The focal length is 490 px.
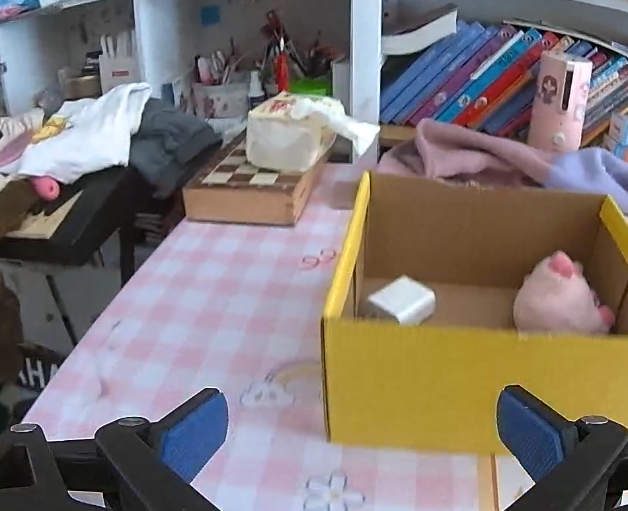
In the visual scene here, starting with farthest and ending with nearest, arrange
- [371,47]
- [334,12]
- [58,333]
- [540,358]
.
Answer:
[58,333], [334,12], [371,47], [540,358]

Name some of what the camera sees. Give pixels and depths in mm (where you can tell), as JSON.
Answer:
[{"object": "yellow cardboard box", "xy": [496, 381]}, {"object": "tissue pack", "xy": [283, 139], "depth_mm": 603}, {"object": "white charger block", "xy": [401, 302], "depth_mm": 430}, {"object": "pink plush paw", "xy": [558, 295], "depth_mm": 360}]

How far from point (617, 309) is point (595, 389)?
0.129 m

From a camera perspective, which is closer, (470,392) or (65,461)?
(65,461)

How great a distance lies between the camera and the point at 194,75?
0.941 m

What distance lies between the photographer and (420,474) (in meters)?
0.312

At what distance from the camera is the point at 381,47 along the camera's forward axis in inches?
28.14

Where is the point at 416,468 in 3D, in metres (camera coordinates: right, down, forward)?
(0.070, 0.148, 0.316)

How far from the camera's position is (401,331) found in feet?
0.885

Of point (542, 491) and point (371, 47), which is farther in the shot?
point (371, 47)

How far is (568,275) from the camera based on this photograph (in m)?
0.362

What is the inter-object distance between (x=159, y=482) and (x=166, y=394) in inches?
13.15

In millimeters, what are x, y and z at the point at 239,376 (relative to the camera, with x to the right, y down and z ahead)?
(-63, 100, 400)

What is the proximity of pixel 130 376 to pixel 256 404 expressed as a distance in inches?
4.70

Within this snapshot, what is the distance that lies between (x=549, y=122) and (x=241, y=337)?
559mm

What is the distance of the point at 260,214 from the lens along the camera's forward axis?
1.994 ft

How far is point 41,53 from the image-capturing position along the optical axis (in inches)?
39.55

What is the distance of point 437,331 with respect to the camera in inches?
10.41
